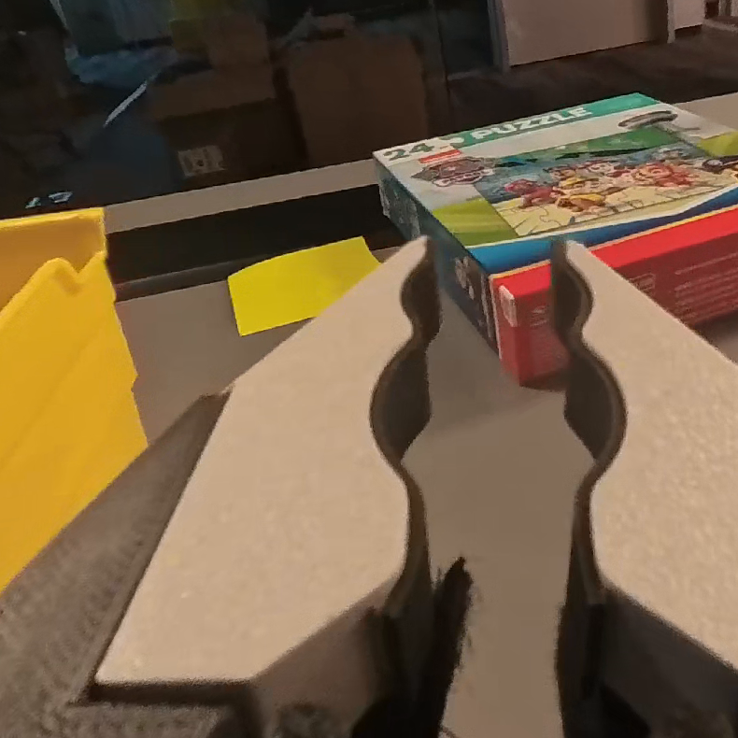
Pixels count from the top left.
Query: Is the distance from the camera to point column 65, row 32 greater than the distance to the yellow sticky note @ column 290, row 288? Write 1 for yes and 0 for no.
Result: 1
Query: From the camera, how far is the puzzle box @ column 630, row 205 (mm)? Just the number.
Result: 318
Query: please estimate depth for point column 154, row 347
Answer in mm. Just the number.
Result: 381
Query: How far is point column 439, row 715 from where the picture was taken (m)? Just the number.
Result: 0.185
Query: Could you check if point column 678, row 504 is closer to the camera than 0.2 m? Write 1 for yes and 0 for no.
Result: 1
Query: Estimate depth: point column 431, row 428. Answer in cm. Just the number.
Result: 27.9
